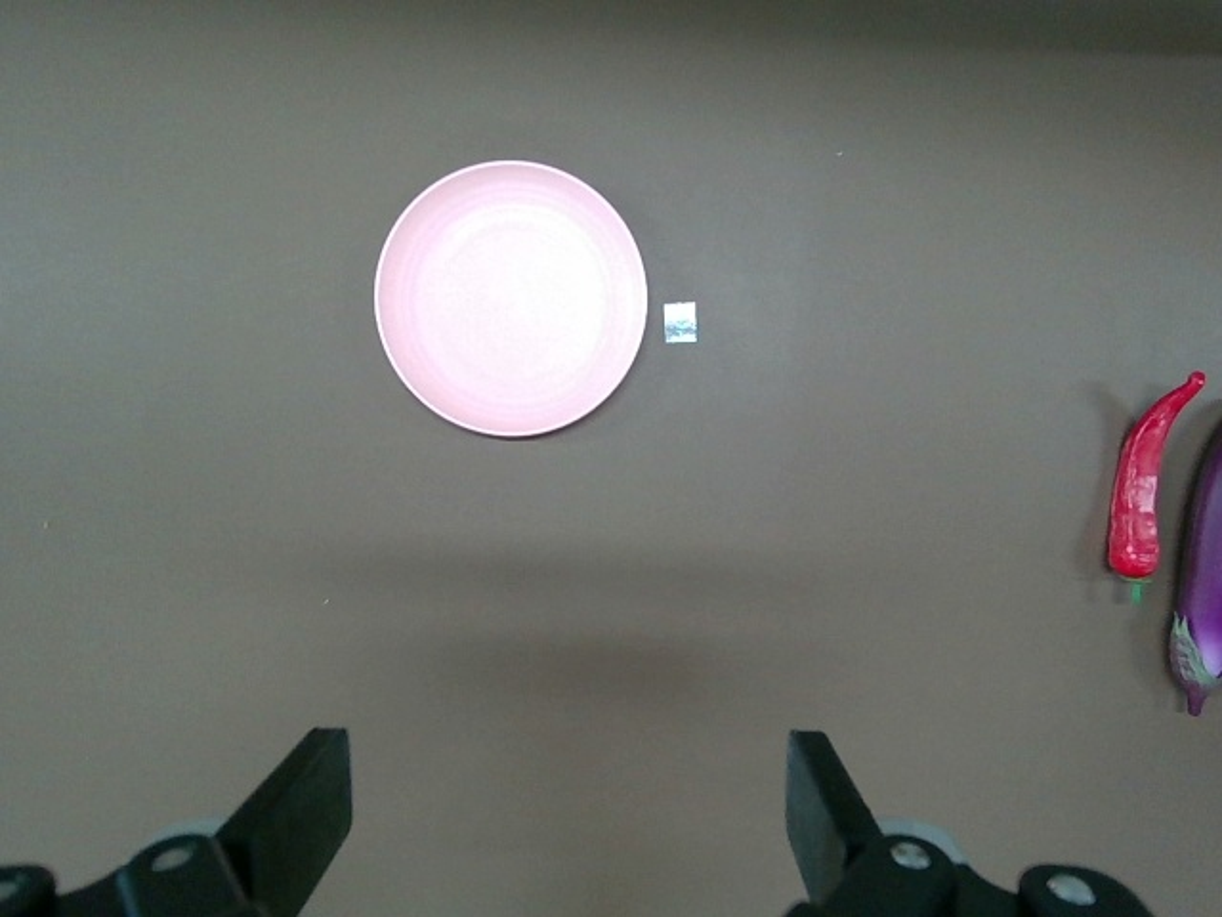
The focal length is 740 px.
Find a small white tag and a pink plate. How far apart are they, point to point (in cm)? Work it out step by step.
Small white tag: pixel (682, 325), depth ≈ 56.3 cm
Pink plate: pixel (510, 295), depth ≈ 55.5 cm
Gap in the image plane ≈ 13.1 cm
Depth gap = 56.3 - 55.5 = 0.8 cm
Total distance = √(gap in the image plane² + depth gap²) = √(13.1² + 0.8²) = 13.1 cm
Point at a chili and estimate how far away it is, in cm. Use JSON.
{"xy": [1144, 507], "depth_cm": 55.9}
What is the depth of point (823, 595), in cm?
57.8
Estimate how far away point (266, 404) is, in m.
0.562
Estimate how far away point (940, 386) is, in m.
0.568
